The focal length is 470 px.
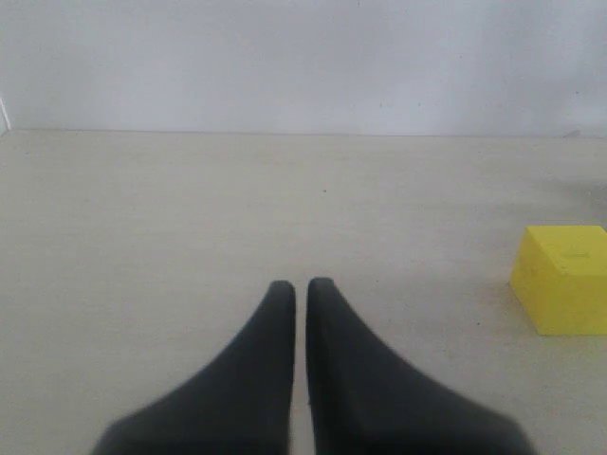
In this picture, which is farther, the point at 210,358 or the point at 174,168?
the point at 174,168

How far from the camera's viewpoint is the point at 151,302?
378 millimetres

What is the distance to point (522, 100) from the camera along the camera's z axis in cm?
64.8

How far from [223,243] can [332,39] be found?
12.72 inches

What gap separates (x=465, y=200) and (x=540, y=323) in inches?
7.79

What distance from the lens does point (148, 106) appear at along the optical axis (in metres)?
0.67

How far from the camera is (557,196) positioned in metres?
0.53

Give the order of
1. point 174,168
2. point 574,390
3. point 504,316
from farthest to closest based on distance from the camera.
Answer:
1. point 174,168
2. point 504,316
3. point 574,390

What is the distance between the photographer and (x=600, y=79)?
2.061ft

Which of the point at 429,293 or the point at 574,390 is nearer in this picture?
the point at 574,390

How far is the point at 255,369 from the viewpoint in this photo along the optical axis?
73mm

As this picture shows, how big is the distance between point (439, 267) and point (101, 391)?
0.937 feet

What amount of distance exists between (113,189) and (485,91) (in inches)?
19.65

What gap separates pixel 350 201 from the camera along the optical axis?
20.48 inches

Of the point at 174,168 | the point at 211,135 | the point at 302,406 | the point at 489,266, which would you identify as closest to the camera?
the point at 302,406

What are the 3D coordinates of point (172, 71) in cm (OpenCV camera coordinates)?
(-17.6, -18.4, 63.7)

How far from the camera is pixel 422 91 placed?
647 millimetres

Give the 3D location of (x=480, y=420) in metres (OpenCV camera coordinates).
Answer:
(0.022, 0.027, 0.059)

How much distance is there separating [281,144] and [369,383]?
600 mm

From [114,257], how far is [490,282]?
0.34 meters

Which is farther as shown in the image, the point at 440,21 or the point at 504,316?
the point at 440,21

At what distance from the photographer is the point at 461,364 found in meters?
0.33

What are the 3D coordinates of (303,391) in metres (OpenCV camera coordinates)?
(0.000, 0.039, 0.098)
